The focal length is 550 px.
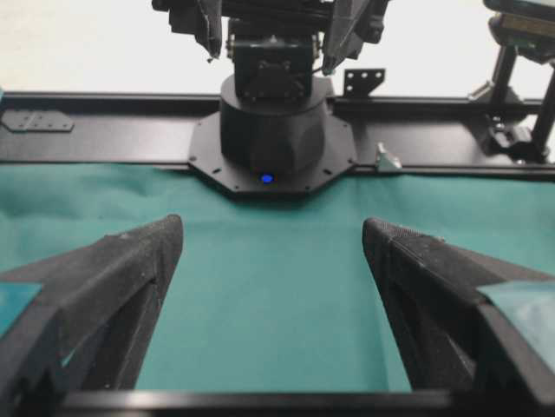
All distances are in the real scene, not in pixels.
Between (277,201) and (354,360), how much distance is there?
21.0 centimetres

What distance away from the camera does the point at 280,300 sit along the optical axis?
0.506 meters

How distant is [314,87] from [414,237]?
510 millimetres

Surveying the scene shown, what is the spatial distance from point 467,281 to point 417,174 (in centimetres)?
56.3

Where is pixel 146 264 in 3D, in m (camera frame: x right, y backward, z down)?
(-0.029, -0.130, 0.014)

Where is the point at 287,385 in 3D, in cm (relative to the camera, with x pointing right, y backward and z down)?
(1.5, -43.9, 14.3)

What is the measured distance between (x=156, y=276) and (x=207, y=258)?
40.7cm

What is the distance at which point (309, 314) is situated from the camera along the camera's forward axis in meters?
0.494

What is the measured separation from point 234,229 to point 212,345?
14.3 centimetres

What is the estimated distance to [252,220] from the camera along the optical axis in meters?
0.587

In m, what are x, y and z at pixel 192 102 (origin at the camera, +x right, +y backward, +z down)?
(-0.106, -0.771, -0.145)

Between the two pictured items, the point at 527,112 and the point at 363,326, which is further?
the point at 527,112

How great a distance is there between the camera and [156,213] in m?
0.597

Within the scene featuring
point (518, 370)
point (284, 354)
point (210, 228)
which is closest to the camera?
point (518, 370)

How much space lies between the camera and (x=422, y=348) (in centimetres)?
13.0

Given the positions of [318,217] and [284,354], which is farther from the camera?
[318,217]

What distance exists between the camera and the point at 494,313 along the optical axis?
0.301ft

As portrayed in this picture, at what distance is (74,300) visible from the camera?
0.306 feet

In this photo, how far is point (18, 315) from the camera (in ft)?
0.293

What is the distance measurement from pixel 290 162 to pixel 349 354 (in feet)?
0.760

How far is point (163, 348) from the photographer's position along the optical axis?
465 mm

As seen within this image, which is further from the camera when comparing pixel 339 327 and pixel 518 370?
pixel 339 327

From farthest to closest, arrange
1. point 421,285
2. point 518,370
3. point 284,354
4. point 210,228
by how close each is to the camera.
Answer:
point 210,228 → point 284,354 → point 421,285 → point 518,370
